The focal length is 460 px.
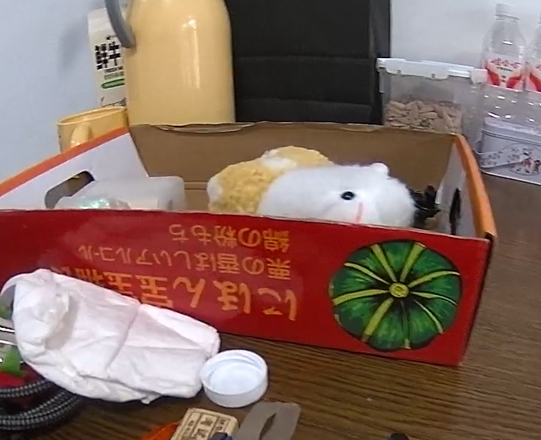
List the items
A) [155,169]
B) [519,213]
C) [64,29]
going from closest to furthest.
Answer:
[519,213]
[155,169]
[64,29]

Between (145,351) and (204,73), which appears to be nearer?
(145,351)

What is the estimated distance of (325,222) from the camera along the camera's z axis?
194 mm

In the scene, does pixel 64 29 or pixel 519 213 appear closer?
pixel 519 213

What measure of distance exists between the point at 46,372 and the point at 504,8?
2.110 feet

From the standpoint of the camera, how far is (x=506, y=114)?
21.64 inches

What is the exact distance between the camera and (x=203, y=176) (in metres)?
0.464

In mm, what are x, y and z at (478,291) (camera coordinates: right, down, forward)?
(90, 28, 185)

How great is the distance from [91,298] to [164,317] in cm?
4.0

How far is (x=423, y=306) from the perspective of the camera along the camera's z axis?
0.196 meters

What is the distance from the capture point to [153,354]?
0.198 meters

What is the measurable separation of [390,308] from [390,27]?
53.4 centimetres

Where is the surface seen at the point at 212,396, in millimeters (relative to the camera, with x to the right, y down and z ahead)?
(-26, 75, 189)

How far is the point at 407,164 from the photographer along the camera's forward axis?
39.5 centimetres

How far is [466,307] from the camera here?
189 millimetres

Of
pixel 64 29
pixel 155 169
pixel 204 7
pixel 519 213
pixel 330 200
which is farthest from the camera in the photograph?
pixel 64 29

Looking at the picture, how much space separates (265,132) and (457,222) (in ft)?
0.697

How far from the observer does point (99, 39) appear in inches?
24.85

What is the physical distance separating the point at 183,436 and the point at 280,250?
0.297 ft

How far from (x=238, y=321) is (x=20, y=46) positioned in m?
1.067

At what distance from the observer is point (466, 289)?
0.608 ft

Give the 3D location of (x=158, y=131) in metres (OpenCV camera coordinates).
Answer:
(-0.113, -0.094, 0.456)
